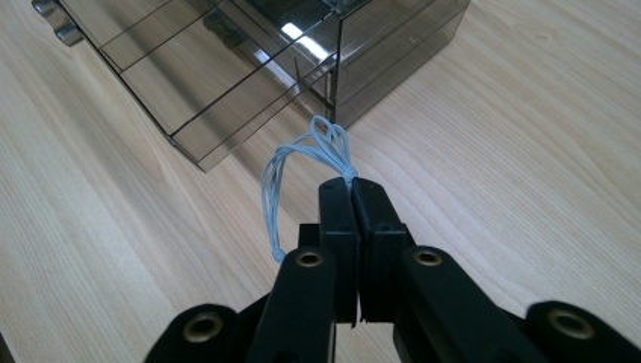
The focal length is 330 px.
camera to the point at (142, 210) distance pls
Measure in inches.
8.5
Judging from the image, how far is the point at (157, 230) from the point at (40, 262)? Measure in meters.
0.073
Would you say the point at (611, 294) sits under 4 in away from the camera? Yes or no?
no
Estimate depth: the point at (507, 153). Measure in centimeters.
22.8
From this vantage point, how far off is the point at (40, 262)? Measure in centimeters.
20.3
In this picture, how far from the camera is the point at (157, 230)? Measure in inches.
8.3
